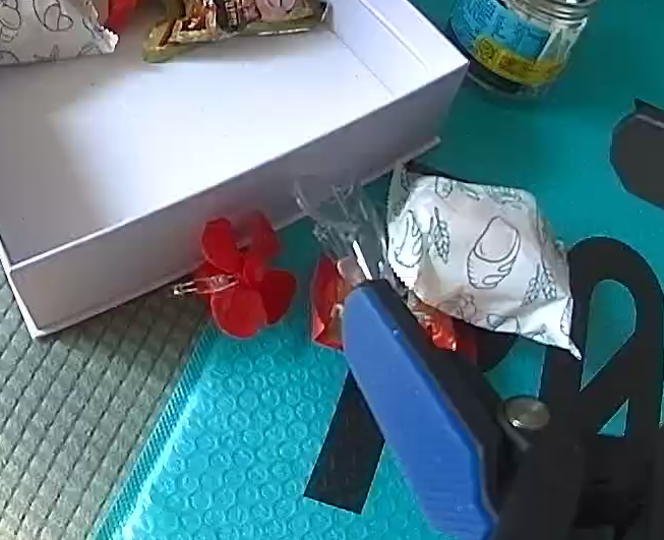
What's the z-distance of the point at (543, 348) from the camera, in centimetres? Number only.
=> 29.7
depth of the point at (104, 179)
I need it in centimetres. Number only.
=> 27.6
Does the point at (172, 65) lie farther from the camera than the point at (157, 514)? True or false?
=> true
What's the camera depth reading for the point at (310, 40), in centimetres? Number only.
=> 34.3
How distant is the point at (172, 65) from the point at (310, 40), in centimetres? Number only.
=> 8.3
I want to know how far the point at (499, 193) is from the point at (104, 179). I need it in centimetres. Number only.
=> 18.2
